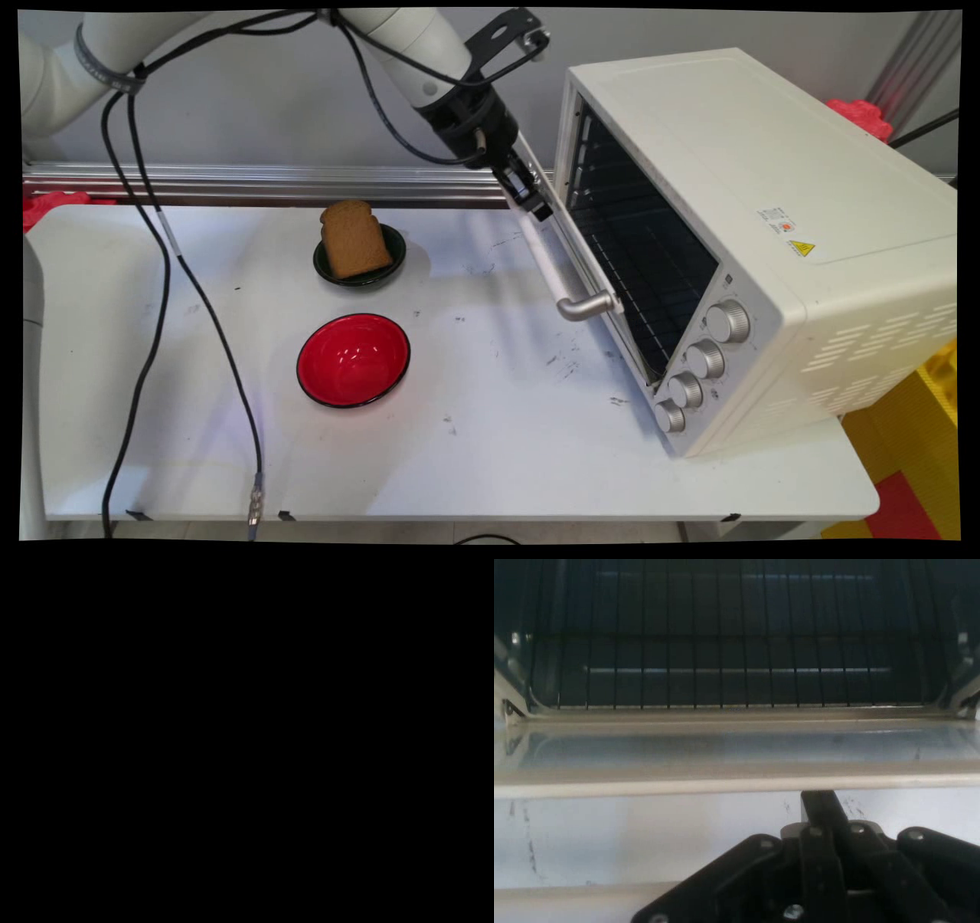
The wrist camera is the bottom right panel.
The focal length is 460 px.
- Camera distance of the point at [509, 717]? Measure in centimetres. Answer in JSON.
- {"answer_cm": 38.2}
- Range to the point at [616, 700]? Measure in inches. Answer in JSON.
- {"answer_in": 17.1}
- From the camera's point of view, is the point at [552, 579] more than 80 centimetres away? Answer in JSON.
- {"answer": false}
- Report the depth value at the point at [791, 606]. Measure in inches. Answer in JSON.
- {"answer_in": 19.0}
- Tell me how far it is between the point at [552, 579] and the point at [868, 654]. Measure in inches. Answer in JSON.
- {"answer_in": 12.6}
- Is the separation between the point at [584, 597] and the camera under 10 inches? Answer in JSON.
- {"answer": false}
